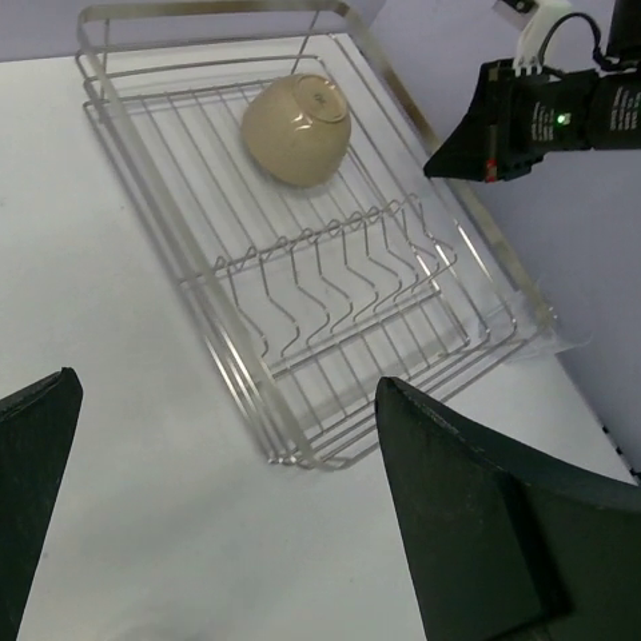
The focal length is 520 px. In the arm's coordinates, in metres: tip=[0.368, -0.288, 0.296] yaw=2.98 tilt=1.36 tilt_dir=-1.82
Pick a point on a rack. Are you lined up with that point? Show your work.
Rack: at (350, 281)
Where the gripper would land if lowered straight down: (90, 502)
Error right in the picture: about 0.234 m
Error up in the picture: about 0.240 m
Picture right, in the arm's axes = (cos(yaw), sin(yaw)) = (cos(2.98), sin(2.98)) = (-0.987, 0.161)
Picture up, in the arm's axes = (-sin(yaw), cos(yaw)) = (-0.161, -0.987)
Move = error right * picture right + error up * picture up = 0.234 * (-0.987, 0.161) + 0.240 * (-0.161, -0.987) = (-0.270, -0.199) m
Target = tip + move = (0.368, -0.288) + (-0.270, -0.199) = (0.098, -0.487) m
Distance to move = sqrt((-0.270)^2 + (-0.199)^2) = 0.335 m
Lined up (within 0.02 m)? 0.335 >= 0.02, so no
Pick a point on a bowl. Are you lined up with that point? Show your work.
Bowl: at (297, 126)
Where the gripper would land if lowered straight down: (90, 502)
Error right in the picture: about 0.132 m
Error up in the picture: about 0.343 m
Picture right, in the arm's axes = (cos(yaw), sin(yaw)) = (cos(2.98), sin(2.98)) = (-0.987, 0.161)
Picture up, in the arm's axes = (-sin(yaw), cos(yaw)) = (-0.161, -0.987)
Move = error right * picture right + error up * picture up = 0.132 * (-0.987, 0.161) + 0.343 * (-0.161, -0.987) = (-0.186, -0.317) m
Target = tip + move = (0.368, -0.288) + (-0.186, -0.317) = (0.182, -0.605) m
Distance to move = sqrt((-0.186)^2 + (-0.317)^2) = 0.368 m
Lined up (within 0.02 m)? 0.368 >= 0.02, so no
